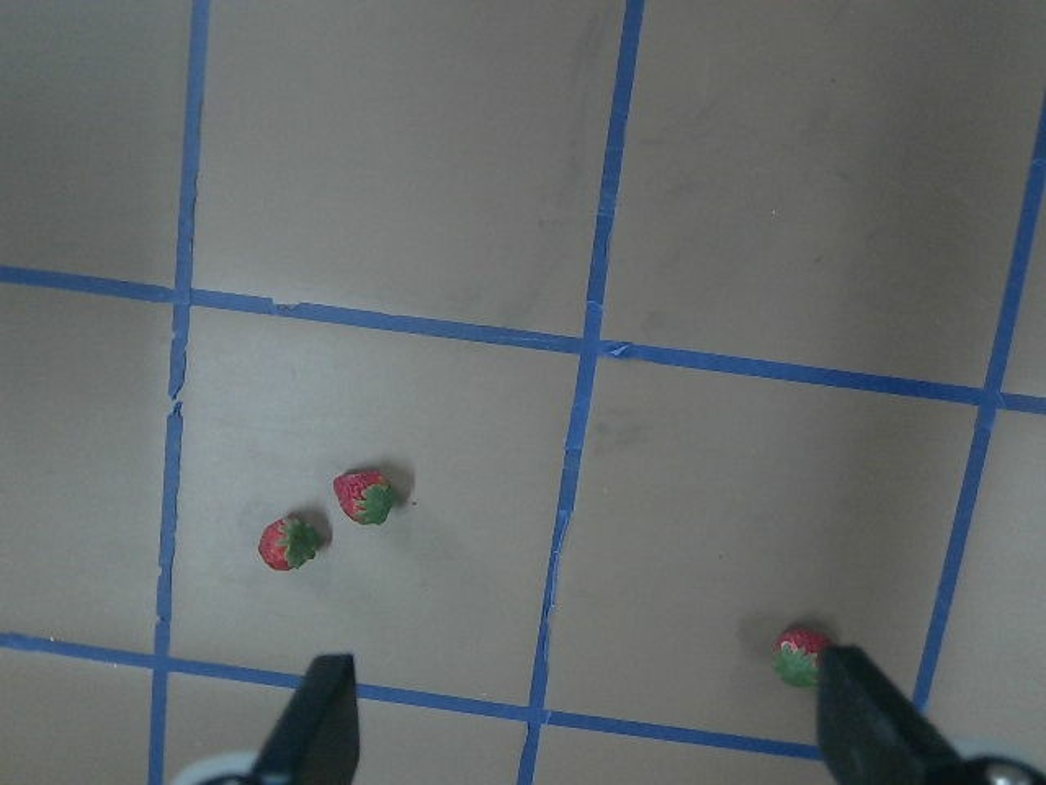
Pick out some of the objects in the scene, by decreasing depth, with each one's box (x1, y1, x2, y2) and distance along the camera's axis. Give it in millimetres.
1. red strawberry: [773, 626, 832, 687]; 455 mm
2. red strawberry: [258, 517, 322, 571]; 444 mm
3. red strawberry: [333, 471, 396, 525]; 436 mm

